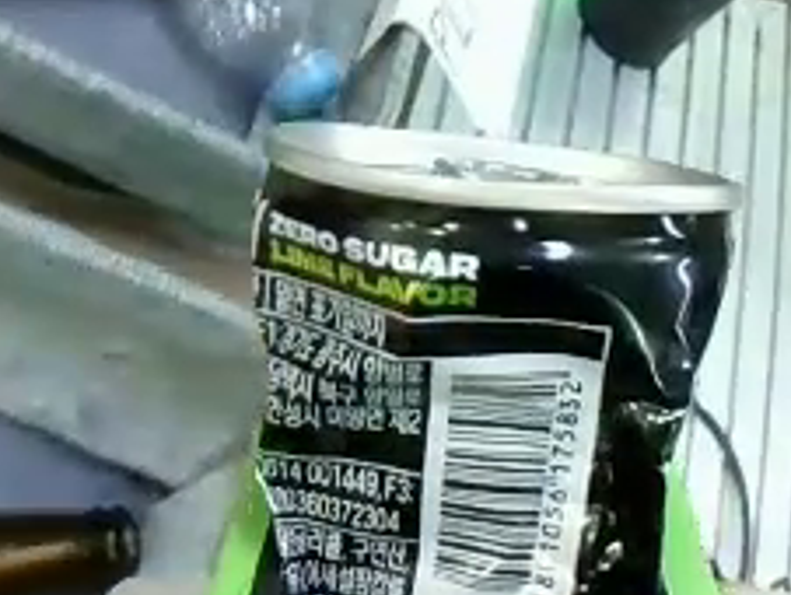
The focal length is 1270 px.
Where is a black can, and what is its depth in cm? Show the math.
Position in the image: (484, 309)
Edge pixels: (270, 514), (659, 562)
Span in pixels = √((659 - 270)² + (562 - 514)²) = 392 px
Actual span ≈ 4.1 cm
Depth = focal length · actual span / span in pixels = 1270 · 4.1 / 392 = 13.3 cm
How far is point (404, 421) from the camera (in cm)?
12.5
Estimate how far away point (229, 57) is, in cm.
53.7
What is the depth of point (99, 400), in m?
0.455
